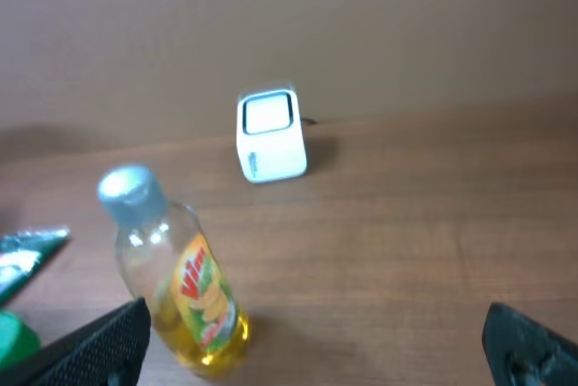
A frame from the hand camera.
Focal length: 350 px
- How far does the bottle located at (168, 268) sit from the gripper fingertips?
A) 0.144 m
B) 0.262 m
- A
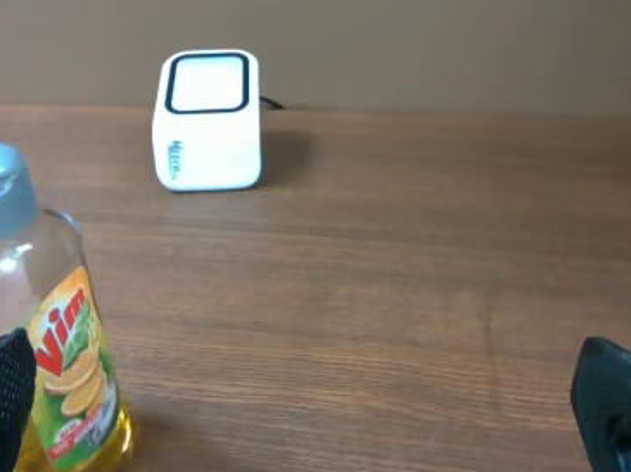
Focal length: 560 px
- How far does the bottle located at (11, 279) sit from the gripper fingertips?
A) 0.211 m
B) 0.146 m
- B
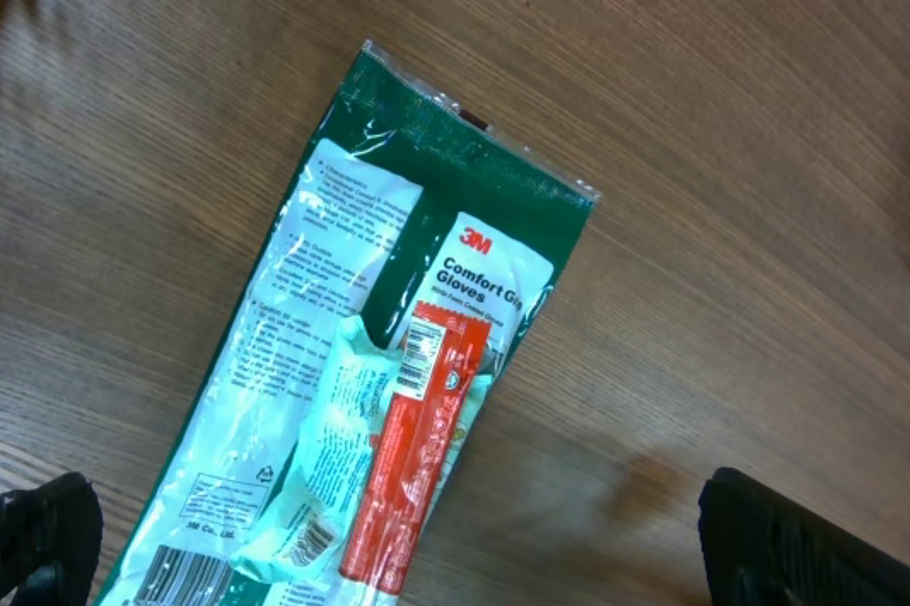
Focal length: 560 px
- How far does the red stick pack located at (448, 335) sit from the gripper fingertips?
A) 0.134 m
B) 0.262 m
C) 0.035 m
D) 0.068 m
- A
